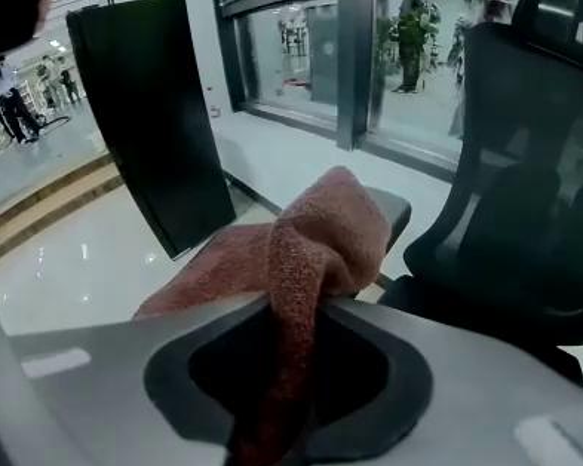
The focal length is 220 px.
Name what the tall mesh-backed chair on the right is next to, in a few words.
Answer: The low wall below the windows
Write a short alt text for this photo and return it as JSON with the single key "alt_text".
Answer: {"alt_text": "Wrist-camera view of a reddish-brown cloth in front of a gripper, with a black office chair and large windows behind it."}
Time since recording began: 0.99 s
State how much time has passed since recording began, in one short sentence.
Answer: 0.99 s has passed since recording began.
Which of these two is further from the camera: the spot at (249, 135), the spot at (178, 5)?
Answer: Comparing the spot at (178, 5) and the spot at (249, 135), the more distant object is the spot at (249, 135).
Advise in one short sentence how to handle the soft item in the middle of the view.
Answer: Grip the cloth firmly by a bunched fold and lift it slowly so that it doesn't snag or slip.
Find the depth of the spot at (456, 128). Give it in meters.
Answer: The camera depth at the spot at (456, 128) is 0.621 metres.
